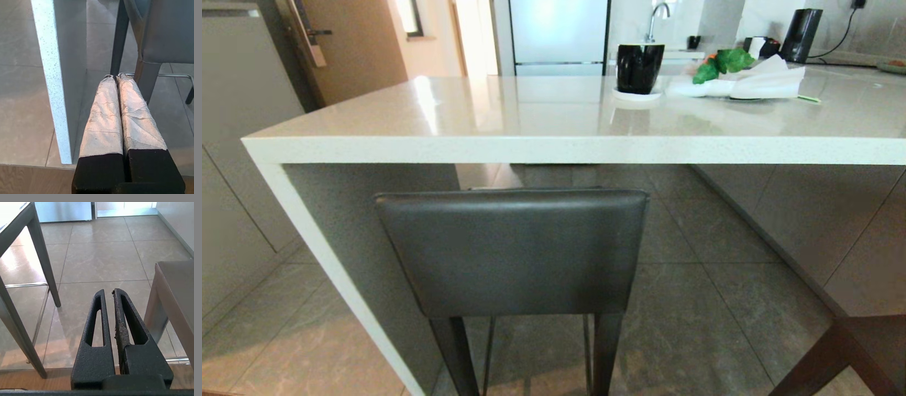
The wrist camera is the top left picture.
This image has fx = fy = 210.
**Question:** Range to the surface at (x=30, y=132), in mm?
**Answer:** 858 mm.

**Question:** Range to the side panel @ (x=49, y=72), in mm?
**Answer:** 450 mm.

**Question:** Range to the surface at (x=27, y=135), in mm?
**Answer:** 847 mm.

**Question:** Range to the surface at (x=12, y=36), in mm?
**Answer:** 1411 mm.

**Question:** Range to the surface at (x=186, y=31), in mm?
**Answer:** 308 mm.

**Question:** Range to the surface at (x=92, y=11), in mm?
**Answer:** 1715 mm.

